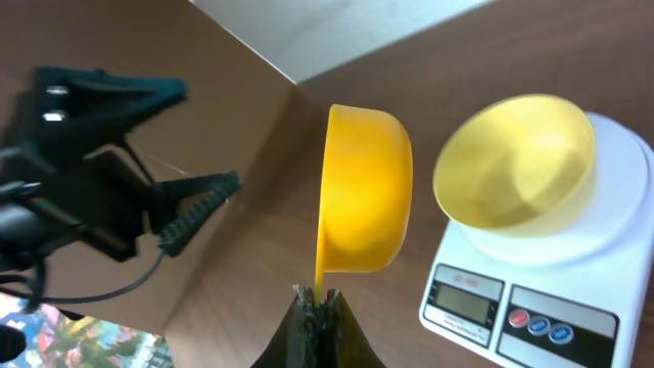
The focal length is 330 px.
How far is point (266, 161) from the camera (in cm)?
90.2
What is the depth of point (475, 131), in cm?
30.5
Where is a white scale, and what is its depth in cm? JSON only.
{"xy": [534, 300], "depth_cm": 25.1}
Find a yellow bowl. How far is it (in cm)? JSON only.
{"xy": [514, 178], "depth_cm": 29.1}
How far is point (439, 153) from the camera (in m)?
0.434
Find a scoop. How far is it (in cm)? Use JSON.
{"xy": [369, 162], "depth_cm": 10.0}
